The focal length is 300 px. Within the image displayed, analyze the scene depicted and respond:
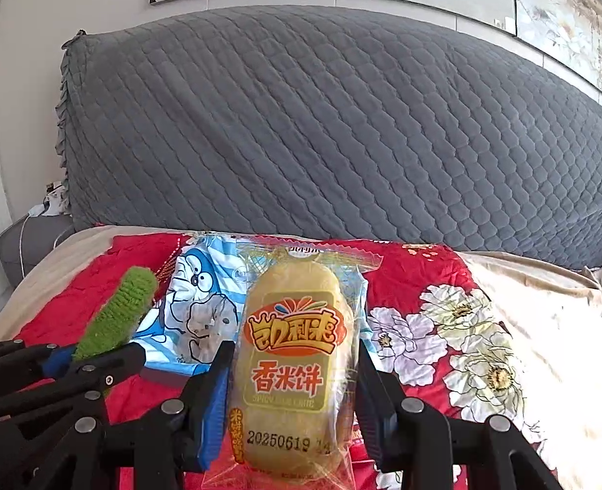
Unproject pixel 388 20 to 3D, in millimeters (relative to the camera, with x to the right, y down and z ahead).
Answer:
(222, -570, 584)

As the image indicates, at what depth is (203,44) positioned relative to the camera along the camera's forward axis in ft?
1.95

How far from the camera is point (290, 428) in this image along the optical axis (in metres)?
0.08

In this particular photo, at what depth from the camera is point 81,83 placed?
60.5 centimetres

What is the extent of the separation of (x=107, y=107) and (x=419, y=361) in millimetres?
901

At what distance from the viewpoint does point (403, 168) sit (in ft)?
2.22

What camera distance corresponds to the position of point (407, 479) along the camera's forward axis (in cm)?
4.9

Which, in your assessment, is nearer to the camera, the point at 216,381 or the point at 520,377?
the point at 216,381

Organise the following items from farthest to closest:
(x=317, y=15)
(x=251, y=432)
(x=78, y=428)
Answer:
(x=317, y=15) → (x=251, y=432) → (x=78, y=428)

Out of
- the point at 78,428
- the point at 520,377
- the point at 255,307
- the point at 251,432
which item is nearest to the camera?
the point at 78,428

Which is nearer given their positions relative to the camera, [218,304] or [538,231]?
[218,304]

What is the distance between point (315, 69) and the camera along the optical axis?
2.002 ft

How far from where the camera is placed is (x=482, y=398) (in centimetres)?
29.8

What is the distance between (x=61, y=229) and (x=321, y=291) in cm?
103.1

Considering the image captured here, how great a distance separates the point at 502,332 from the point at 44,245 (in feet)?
3.83

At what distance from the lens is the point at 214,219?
73.6 cm

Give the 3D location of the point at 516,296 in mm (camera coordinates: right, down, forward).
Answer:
(468, 100, 524)

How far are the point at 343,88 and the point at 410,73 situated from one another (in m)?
0.17

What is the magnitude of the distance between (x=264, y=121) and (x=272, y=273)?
622mm

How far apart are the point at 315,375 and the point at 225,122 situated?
681 mm

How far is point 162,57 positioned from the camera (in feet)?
1.96

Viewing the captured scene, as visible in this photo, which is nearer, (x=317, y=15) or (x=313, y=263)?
(x=313, y=263)

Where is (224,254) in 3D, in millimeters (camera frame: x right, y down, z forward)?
(-125, 14, 484)
